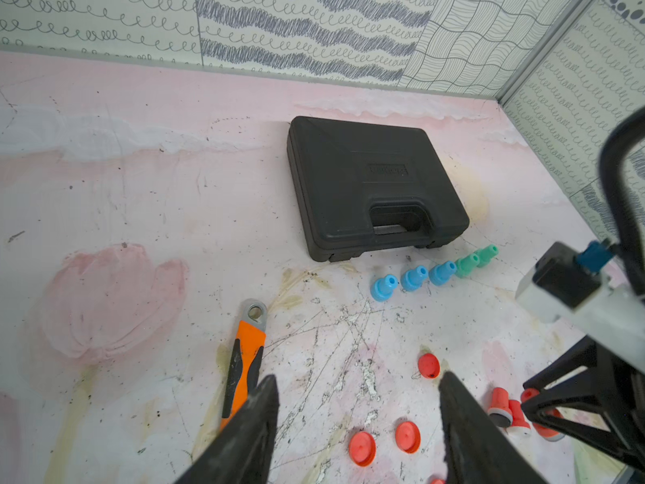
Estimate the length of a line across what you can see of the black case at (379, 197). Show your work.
Physical size ≈ 18.3 cm
Endpoints: (369, 124), (387, 248)
Size in pixels = √((387 - 369)² + (248 - 124)²) = 125 px
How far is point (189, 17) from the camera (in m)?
0.401
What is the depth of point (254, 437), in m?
0.073
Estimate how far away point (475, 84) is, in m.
0.760
